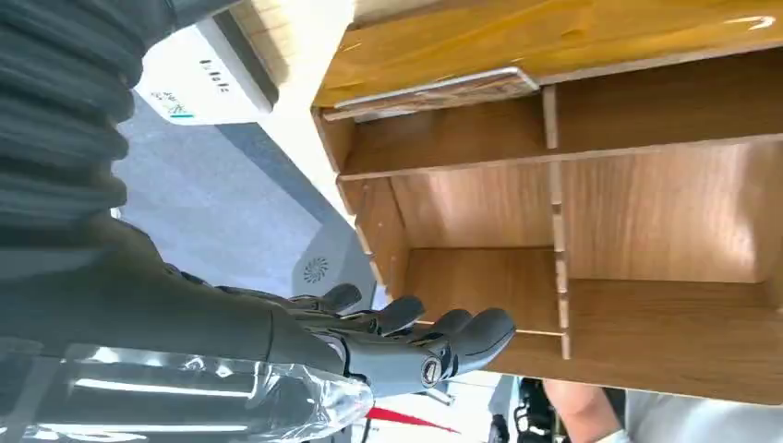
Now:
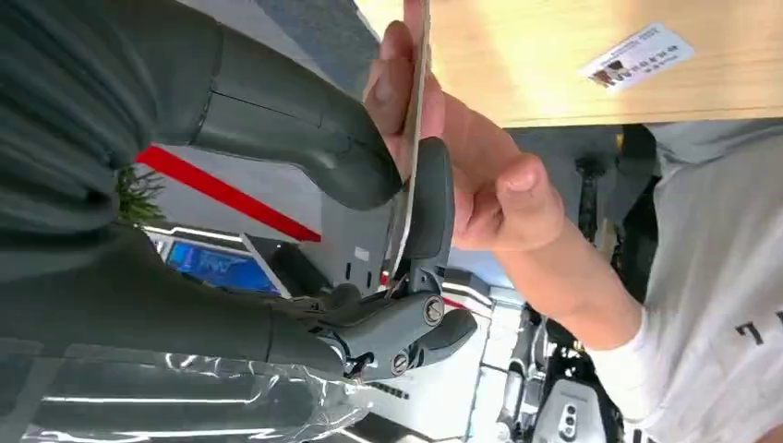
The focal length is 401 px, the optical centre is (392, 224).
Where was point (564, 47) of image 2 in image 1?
hidden
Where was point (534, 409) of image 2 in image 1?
out of view
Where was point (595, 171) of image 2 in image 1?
hidden
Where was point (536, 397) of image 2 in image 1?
out of view
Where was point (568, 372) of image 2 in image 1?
out of view
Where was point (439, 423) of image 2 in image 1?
out of view
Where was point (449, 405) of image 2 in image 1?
out of view
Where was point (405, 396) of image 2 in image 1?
out of view
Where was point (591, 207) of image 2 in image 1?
hidden
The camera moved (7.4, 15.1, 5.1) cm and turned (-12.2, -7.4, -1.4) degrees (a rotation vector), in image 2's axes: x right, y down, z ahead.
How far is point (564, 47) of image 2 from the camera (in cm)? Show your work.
Match in image 1: hidden, so can't triangulate
Depth by eye ~ 37.8 cm
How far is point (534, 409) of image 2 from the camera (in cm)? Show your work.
Match in image 1: out of view, so can't triangulate
Depth by eye ~ 179.2 cm
